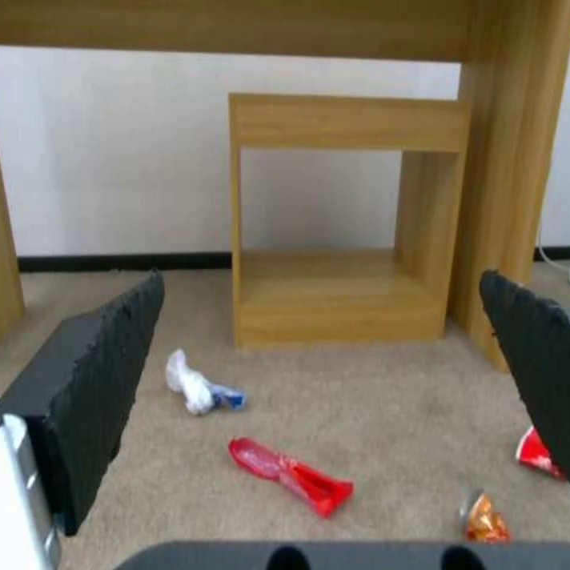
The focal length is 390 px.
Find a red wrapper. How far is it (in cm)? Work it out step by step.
Position in the image: (291, 475)
Edges: (229, 454), (344, 502)
Size in pixels = sqrt((344 - 229)**2 + (502 - 454)**2) = 125 px
Real size ~ 21.5 cm
Depth = focal length * real size / size in pixels = 390 * 21.5 / 125 = 67.1 cm
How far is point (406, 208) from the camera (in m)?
1.27
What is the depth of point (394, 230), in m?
1.50
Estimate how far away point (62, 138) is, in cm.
130.3
